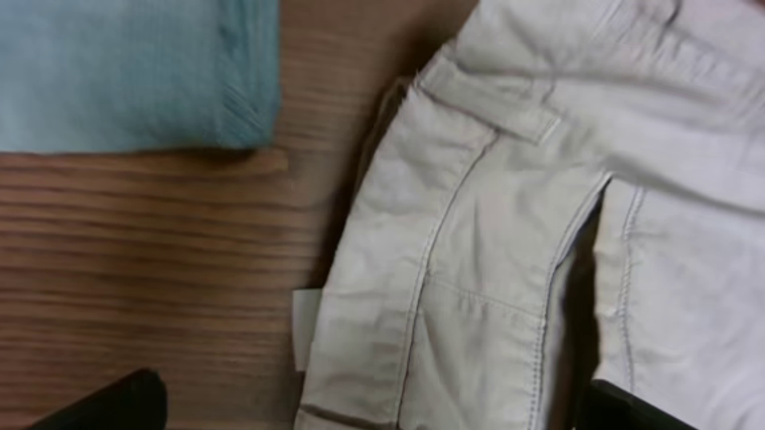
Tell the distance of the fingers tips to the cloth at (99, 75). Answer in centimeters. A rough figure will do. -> 13 centimeters
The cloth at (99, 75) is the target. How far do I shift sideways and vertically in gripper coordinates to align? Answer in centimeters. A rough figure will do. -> left: 9 centimeters, up: 6 centimeters
